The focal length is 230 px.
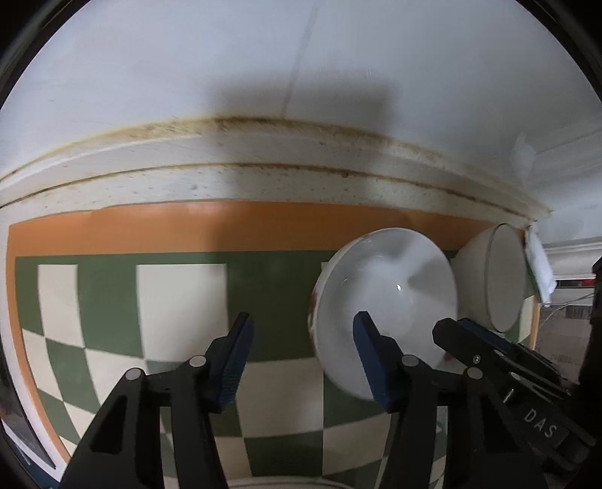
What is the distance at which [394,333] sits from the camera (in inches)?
6.66

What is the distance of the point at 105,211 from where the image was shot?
0.459ft

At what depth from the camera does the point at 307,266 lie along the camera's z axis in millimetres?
179

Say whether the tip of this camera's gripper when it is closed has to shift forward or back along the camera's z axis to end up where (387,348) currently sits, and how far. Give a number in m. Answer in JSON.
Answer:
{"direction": "back", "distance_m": 0.049}

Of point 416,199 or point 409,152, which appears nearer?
point 409,152

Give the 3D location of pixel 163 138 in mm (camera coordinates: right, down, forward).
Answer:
(-98, -82, 126)

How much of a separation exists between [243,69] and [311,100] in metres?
0.050

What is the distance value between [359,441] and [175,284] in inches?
9.21

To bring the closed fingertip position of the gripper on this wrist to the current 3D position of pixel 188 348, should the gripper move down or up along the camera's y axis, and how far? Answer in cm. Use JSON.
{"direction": "down", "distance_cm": 3.8}

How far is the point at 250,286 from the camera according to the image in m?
0.168

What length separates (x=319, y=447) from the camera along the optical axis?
169 mm

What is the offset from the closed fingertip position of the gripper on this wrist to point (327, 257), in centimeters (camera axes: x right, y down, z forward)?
(2.0, -3.3, 5.2)

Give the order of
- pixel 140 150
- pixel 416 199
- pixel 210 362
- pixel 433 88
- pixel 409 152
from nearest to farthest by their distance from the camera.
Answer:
pixel 210 362 → pixel 433 88 → pixel 140 150 → pixel 409 152 → pixel 416 199

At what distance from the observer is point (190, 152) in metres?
0.147

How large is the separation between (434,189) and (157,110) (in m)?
0.270

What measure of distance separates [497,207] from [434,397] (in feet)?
1.146

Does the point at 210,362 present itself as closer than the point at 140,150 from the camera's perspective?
Yes

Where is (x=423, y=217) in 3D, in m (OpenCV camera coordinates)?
(0.123, -0.038, 0.210)

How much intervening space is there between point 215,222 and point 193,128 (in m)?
0.072

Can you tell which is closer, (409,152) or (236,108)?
(236,108)

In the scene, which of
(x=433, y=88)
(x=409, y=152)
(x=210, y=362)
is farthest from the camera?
(x=409, y=152)

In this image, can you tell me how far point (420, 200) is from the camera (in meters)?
0.211

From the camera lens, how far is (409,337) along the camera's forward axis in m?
0.163

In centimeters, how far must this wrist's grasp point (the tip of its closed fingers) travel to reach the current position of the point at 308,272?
5.3

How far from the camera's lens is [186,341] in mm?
153

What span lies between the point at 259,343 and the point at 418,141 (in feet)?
0.703

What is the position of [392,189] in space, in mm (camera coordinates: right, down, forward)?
(86, -62, 203)
